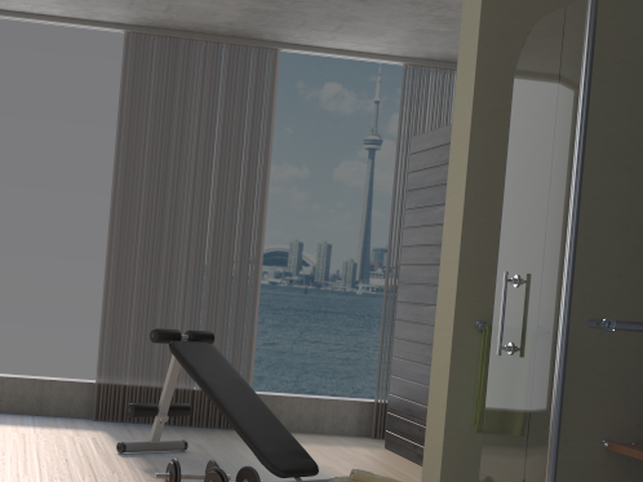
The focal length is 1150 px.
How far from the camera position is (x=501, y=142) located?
4677mm

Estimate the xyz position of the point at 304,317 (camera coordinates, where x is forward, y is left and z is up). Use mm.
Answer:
(38349, 591, -2548)

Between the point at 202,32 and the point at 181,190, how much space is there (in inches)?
43.5

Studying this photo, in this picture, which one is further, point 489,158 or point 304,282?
point 304,282

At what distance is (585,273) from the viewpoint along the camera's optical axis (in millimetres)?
3828

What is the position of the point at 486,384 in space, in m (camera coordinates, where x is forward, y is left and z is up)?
(4.58, -0.64, -0.56)

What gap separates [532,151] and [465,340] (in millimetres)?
868

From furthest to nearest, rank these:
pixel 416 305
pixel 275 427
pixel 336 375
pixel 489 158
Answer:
pixel 336 375 → pixel 416 305 → pixel 275 427 → pixel 489 158

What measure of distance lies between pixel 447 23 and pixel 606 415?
4.01 metres

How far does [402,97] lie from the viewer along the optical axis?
334 inches

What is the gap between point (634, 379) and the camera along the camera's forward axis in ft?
12.7

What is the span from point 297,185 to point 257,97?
30.5m

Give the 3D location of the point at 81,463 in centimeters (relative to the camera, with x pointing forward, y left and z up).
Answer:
(606, 129, -120)

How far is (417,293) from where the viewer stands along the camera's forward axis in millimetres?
7584

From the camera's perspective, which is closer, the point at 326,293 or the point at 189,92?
the point at 189,92

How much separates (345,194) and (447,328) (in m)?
33.6

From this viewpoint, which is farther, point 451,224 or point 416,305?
point 416,305

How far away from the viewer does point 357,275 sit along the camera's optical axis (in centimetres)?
3797

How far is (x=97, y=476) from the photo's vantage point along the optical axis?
5.73 meters

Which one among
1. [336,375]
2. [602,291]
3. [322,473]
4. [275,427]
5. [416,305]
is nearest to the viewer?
[602,291]

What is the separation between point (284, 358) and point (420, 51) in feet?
101

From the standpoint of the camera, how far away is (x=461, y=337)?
462 centimetres

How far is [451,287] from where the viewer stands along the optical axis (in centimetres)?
467
